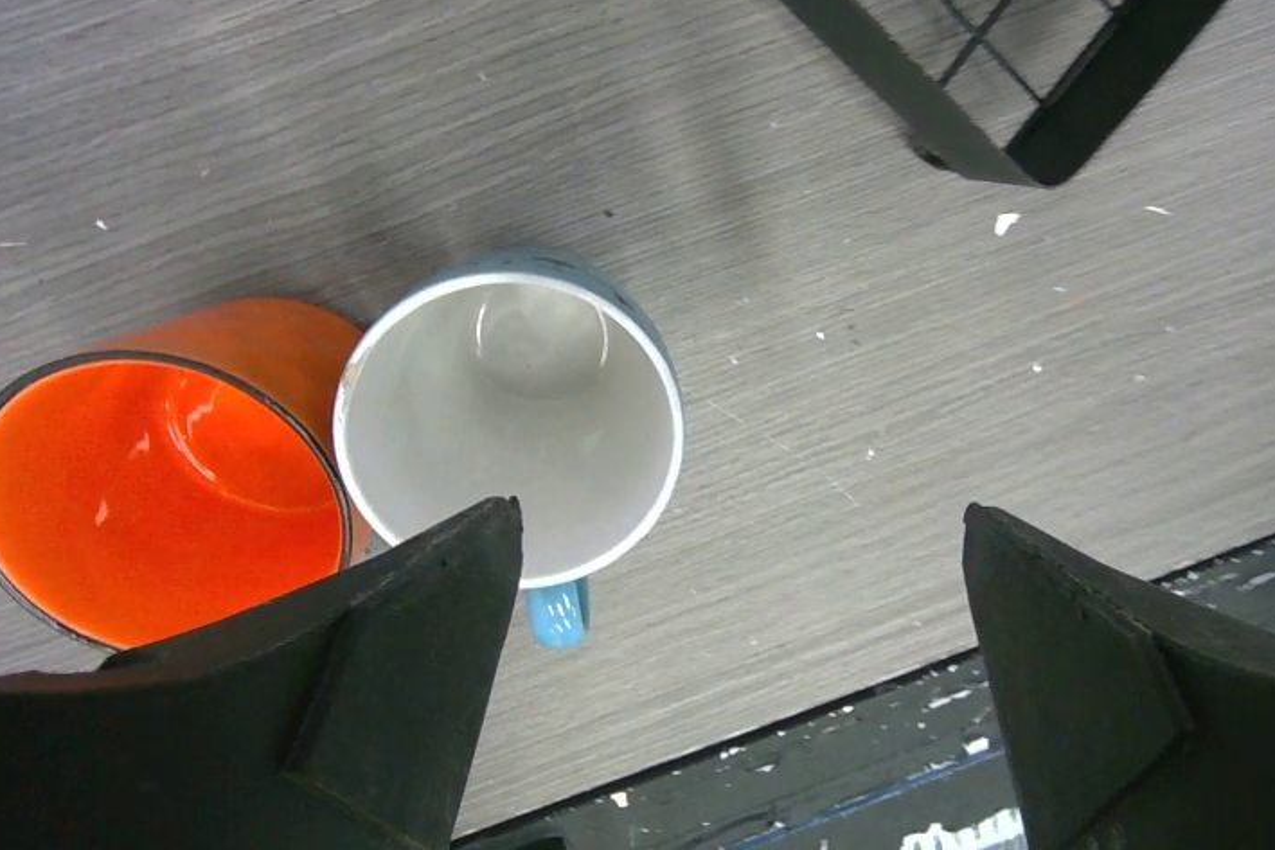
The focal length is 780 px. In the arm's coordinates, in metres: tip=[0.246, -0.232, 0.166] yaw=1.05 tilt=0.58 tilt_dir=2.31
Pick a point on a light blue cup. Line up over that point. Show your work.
Light blue cup: pixel (508, 399)
Spot straight below the gripper: (665, 345)
Gap right in the picture: about -0.059 m
Gap up in the picture: about -0.018 m
Picture right, in the arm's axes = (cos(yaw), sin(yaw)) = (cos(1.05), sin(1.05)) = (0.498, 0.867)
Picture up, in the arm's axes = (-sin(yaw), cos(yaw)) = (-0.867, 0.498)
Move = gap right * picture right + gap up * picture up = -0.059 * (0.498, 0.867) + (-0.018) * (-0.867, 0.498) = (-0.014, -0.060) m
Target = tip + move = (0.246, -0.232) + (-0.014, -0.060) = (0.232, -0.292) m
Length of the move = sqrt((-0.014)^2 + (-0.060)^2) = 0.062 m
Lined up already (within 0.02 m)? 0.062 >= 0.02, so no
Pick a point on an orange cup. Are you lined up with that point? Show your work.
Orange cup: pixel (173, 513)
Spot straight below the gripper: (665, 345)
Gap right in the picture: about -0.165 m
Gap up in the picture: about -0.043 m
Picture right, in the arm's axes = (cos(yaw), sin(yaw)) = (cos(1.05), sin(1.05)) = (0.498, 0.867)
Picture up, in the arm's axes = (-sin(yaw), cos(yaw)) = (-0.867, 0.498)
Move = gap right * picture right + gap up * picture up = -0.165 * (0.498, 0.867) + (-0.043) * (-0.867, 0.498) = (-0.045, -0.164) m
Target = tip + move = (0.246, -0.232) + (-0.045, -0.164) = (0.201, -0.396) m
Length of the move = sqrt((-0.045)^2 + (-0.164)^2) = 0.170 m
Lined up (within 0.02 m)? 0.170 >= 0.02, so no
